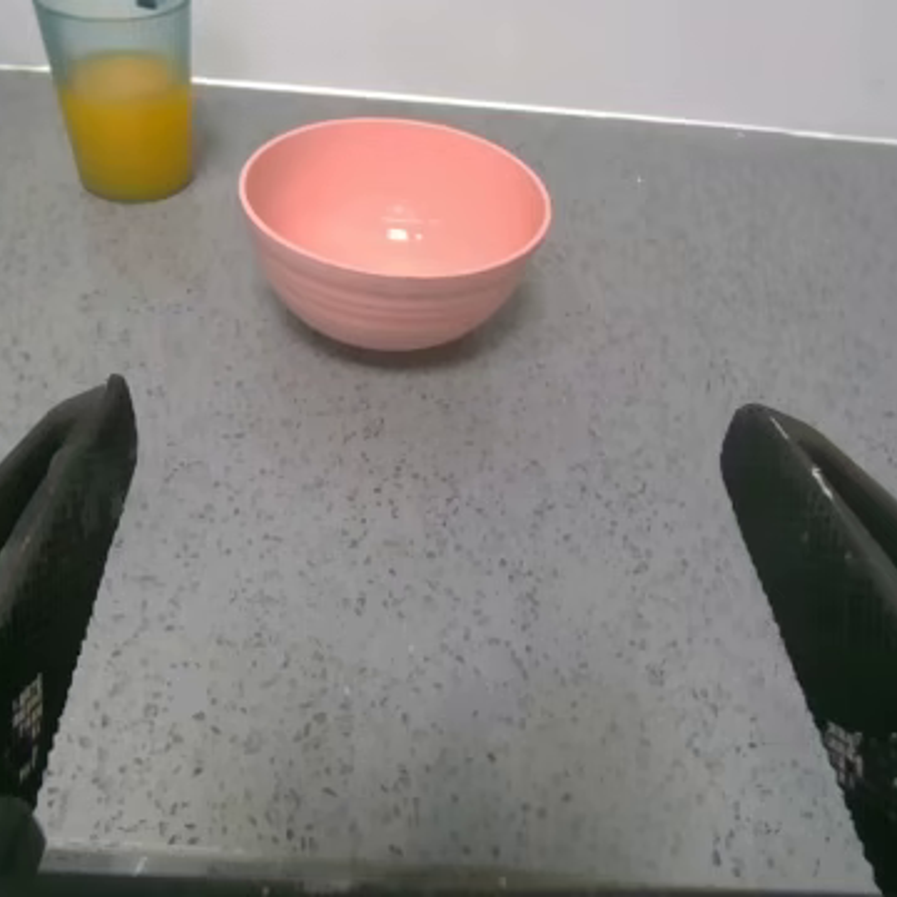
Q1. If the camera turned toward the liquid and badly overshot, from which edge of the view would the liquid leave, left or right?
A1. right

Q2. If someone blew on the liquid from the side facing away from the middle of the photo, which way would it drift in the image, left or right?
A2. right

